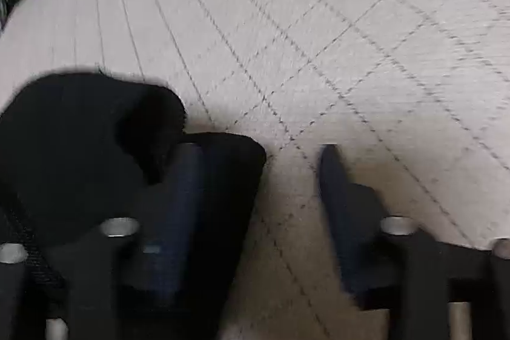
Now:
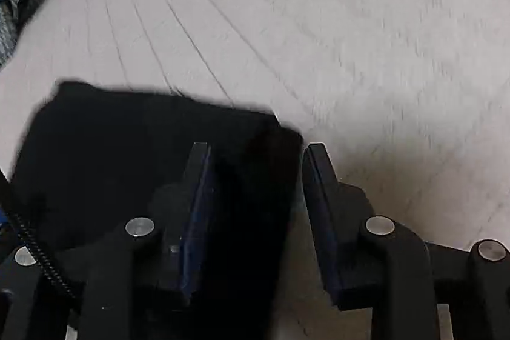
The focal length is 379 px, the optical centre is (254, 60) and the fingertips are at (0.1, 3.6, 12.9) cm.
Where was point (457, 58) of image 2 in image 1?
[447, 76]
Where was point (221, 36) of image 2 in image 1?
[202, 32]
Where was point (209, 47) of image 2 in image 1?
[189, 43]
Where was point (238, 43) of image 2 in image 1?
[219, 42]
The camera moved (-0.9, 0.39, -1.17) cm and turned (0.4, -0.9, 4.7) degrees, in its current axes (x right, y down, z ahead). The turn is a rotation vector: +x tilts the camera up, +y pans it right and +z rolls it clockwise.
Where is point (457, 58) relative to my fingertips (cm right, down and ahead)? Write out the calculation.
Same point in image 1: (447, 76)
Lens distortion: too large to triangulate
Depth ≈ 19.5 cm
Right of the camera ≈ 11.6 cm
Down from the camera ≈ -0.1 cm
From the fingertips = (right, down, depth) - fingertips = (11.6, -0.1, 19.5) - (0.1, 3.6, 12.9) = (11.5, -3.7, 6.6) cm
Between the fingers? no
